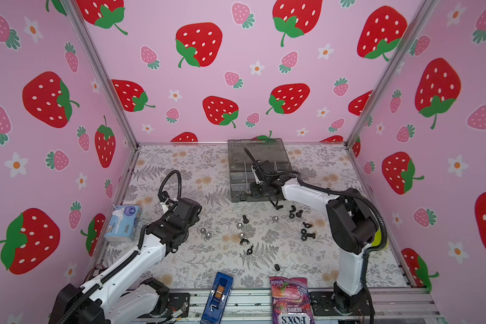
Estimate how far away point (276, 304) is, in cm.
73.5
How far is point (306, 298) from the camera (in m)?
0.74
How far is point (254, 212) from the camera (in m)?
0.97
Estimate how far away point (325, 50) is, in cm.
89.8
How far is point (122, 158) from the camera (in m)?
1.19
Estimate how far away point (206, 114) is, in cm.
113.3
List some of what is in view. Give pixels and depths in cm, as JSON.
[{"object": "blue rectangular plastic box", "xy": [216, 300], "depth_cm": 71.2}, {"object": "blue white tissue pack", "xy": [121, 224], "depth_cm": 86.7}, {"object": "purple Fox's candy bag", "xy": [291, 306], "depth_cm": 72.8}]
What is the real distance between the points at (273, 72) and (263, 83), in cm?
5.8
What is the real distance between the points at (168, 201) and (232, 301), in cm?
40.8
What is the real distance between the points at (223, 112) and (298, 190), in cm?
63.4
